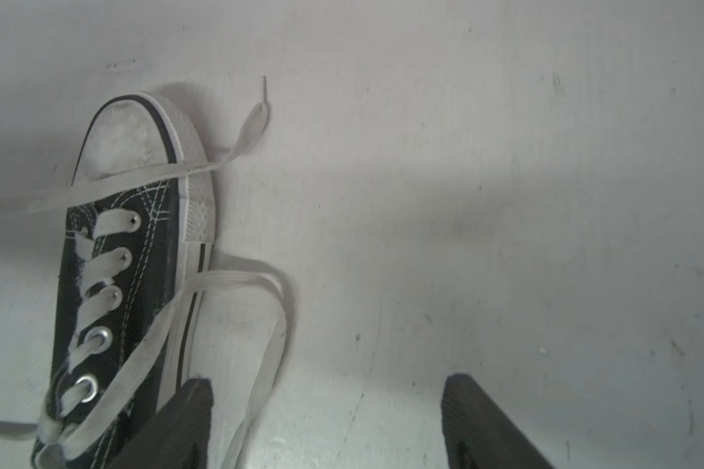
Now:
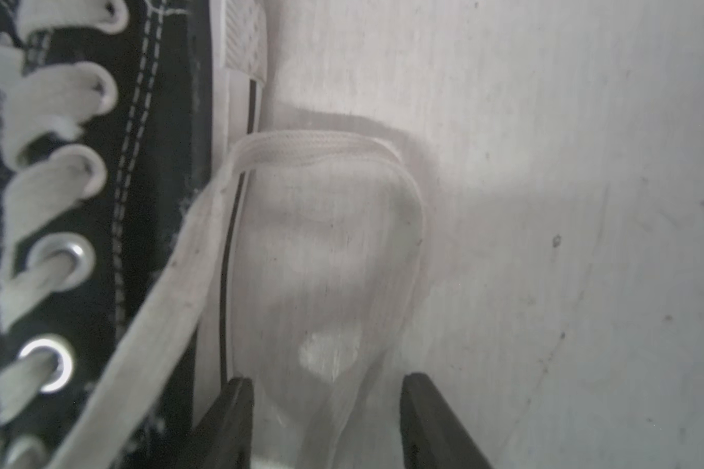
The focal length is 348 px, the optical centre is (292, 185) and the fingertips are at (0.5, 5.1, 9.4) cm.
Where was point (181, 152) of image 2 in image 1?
[159, 285]
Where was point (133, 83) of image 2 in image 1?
[140, 252]
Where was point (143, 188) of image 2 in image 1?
[138, 303]
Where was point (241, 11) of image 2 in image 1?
[197, 212]
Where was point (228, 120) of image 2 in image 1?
[185, 266]
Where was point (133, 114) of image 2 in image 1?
[138, 267]
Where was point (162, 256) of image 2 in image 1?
[141, 337]
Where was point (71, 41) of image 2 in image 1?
[114, 239]
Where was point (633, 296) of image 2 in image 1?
[396, 370]
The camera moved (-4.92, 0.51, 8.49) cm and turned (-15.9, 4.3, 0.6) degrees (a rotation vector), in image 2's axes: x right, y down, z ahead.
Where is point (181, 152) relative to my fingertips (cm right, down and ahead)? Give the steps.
Same point in image 1: (159, 285)
Lens distortion: small
Without the rotation = (159, 285) rotated by (15.9, -4.3, -0.6) degrees = (135, 189)
Parallax in x = 135 - 181 = -46 px
Pixels from centre = 135 - 292 = -157 px
Depth = (focal length × move right - pixels from centre × move ahead) / parallax = (348 × (-4.92) - (-157) × 8.49) / (-46) = (-1712.16 - (-1332.93)) / (-46) = -379.23 / (-46) = 8.2 cm
Right of the camera = (x - centre x) × depth / focal length = (181 - 292) × 8.2 / 348 = -2.6 cm
Down from the camera = (y - centre y) × depth / focal length = (152 - 185) × 8.2 / 348 = -0.8 cm
From the fingertips = (right, down, depth) - fingertips = (-2.6, -0.8, 8.2) - (0.5, 5.1, 9.4) = (-3.1, -5.9, -1.2) cm
Between the fingers? no
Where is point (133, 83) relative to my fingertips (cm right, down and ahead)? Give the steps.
Same point in image 1: (140, 252)
Lens distortion: small, but non-square pixels can throw off triangulation
Depth by eye ≈ 7.9 cm
Right of the camera = (x - centre x) × depth / focal length = (133 - 292) × 7.9 / 348 = -3.6 cm
Down from the camera = (y - centre y) × depth / focal length = (83 - 185) × 7.9 / 348 = -2.3 cm
From the fingertips = (right, down, depth) - fingertips = (-3.6, -2.3, 7.9) - (0.5, 5.1, 9.4) = (-4.1, -7.4, -1.5) cm
Between the fingers? no
